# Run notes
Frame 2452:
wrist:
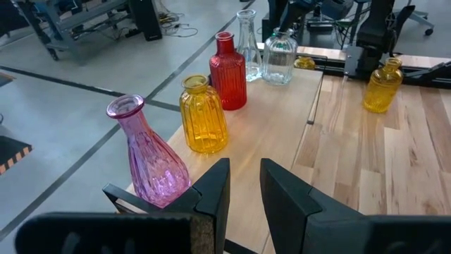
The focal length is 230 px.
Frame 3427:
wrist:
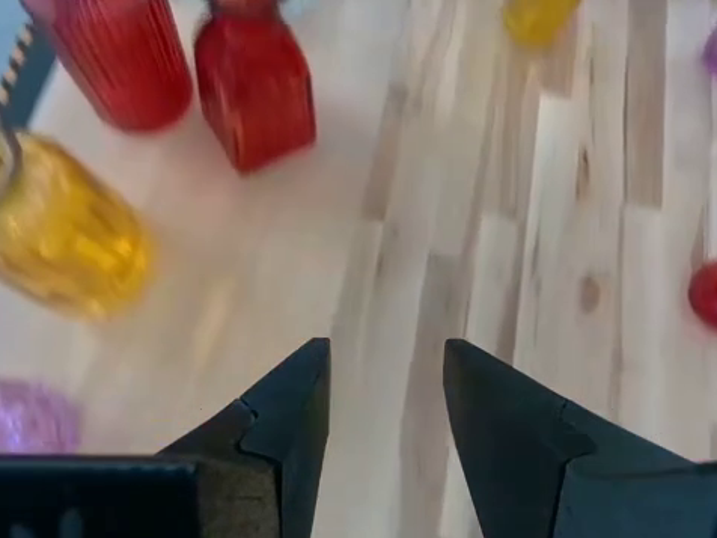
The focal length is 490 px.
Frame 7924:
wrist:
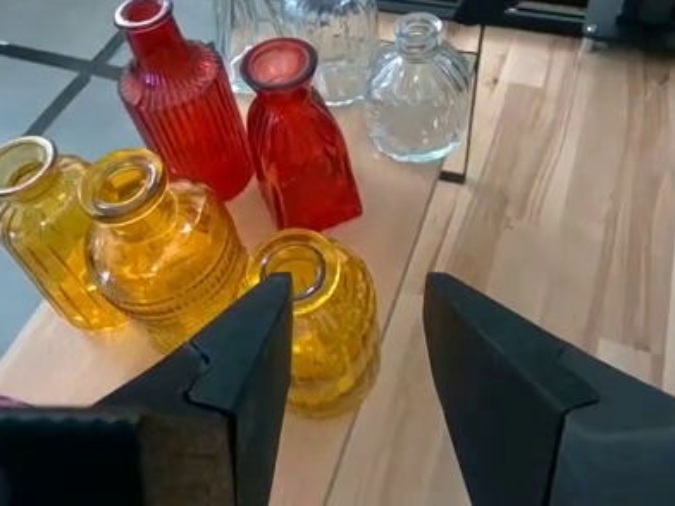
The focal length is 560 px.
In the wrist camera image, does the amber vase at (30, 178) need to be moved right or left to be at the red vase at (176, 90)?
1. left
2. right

2

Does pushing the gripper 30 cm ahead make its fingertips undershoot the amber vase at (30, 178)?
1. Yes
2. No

2

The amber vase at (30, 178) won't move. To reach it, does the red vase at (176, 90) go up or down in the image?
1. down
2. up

1

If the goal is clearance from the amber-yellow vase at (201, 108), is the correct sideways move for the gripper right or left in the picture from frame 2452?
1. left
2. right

2

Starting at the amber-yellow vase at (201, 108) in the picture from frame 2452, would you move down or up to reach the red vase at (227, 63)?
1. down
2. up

2

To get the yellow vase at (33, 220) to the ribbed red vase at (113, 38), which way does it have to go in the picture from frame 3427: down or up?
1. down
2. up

2

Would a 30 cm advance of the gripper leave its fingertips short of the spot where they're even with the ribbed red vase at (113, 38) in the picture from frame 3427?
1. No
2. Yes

1

